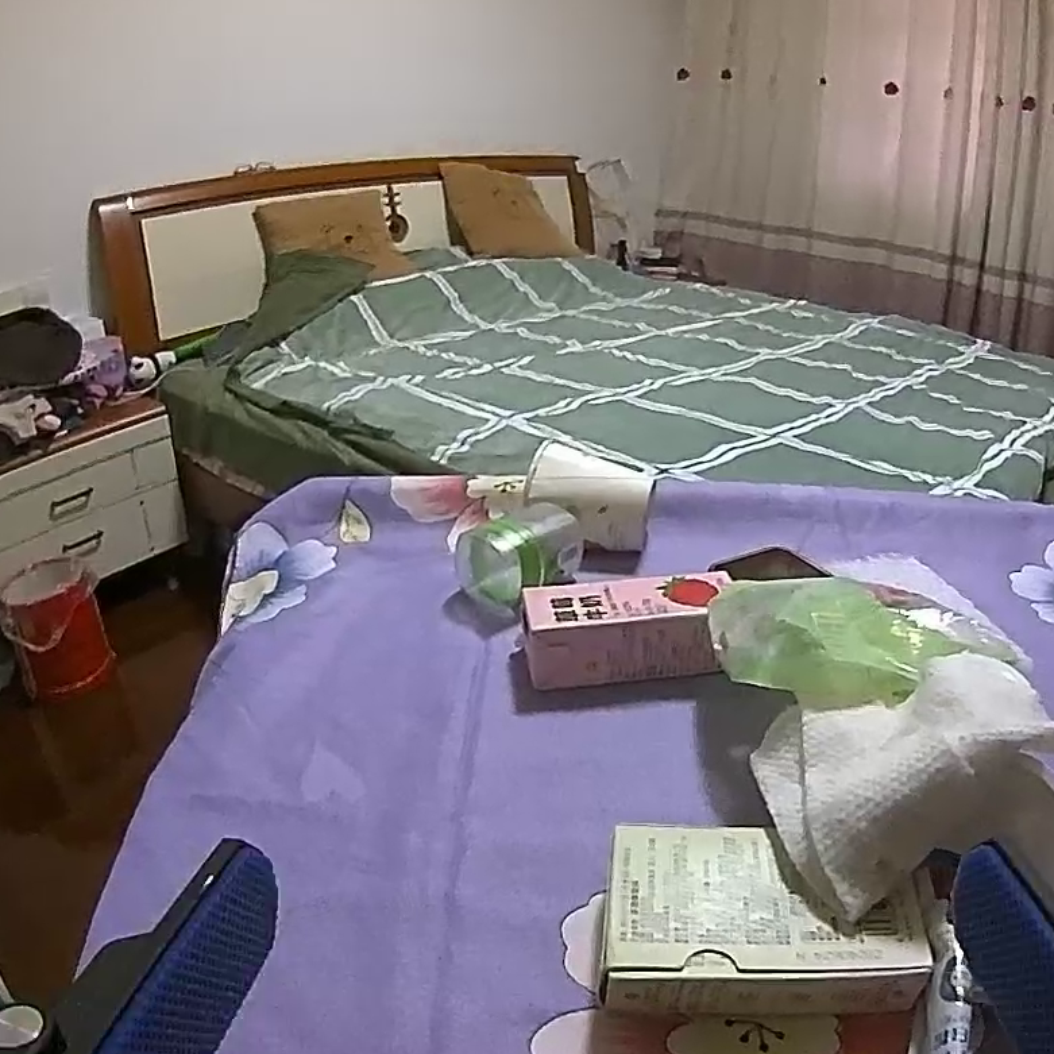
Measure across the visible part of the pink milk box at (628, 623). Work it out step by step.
True size ≈ 6.0 cm
Endpoints: (625, 578), (634, 683)
Apparent size = √((634 - 625)² + (683 - 578)²) = 105 px
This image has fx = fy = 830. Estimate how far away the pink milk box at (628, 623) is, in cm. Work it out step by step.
Depth = focal length × true size / apparent size = 830 × 6.0 / 105 = 47.4 cm
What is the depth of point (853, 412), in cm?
150.4
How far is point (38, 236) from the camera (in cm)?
164.4
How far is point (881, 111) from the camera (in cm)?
273.3
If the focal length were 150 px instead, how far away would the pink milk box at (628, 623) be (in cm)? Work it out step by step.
Depth = focal length × true size / apparent size = 150 × 6.0 / 105 = 8.6 cm
